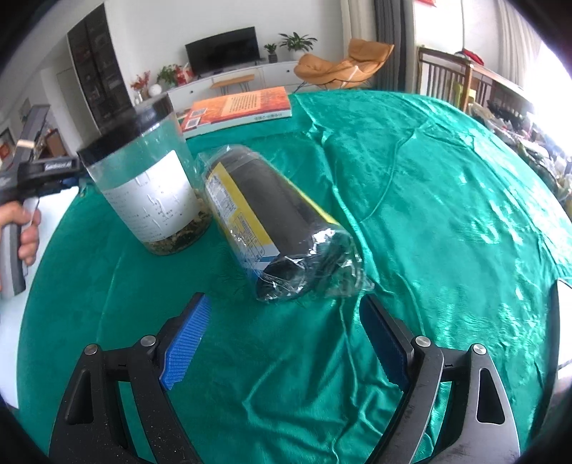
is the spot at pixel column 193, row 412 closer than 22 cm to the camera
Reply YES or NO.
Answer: YES
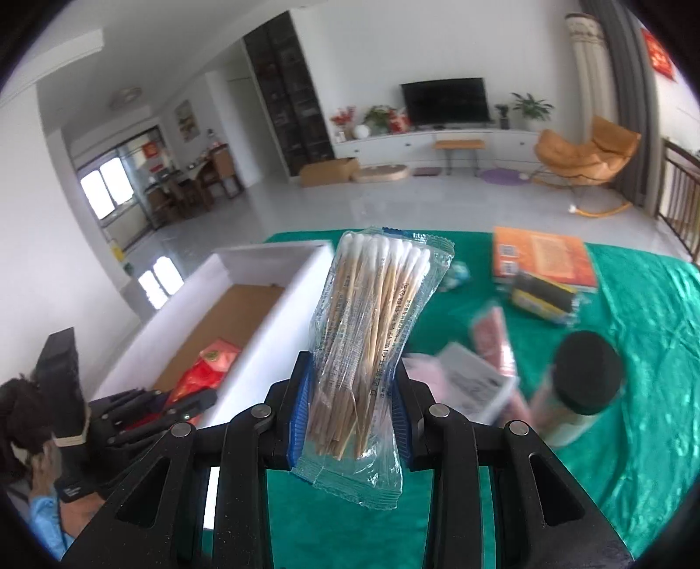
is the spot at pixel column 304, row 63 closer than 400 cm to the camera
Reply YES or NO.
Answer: YES
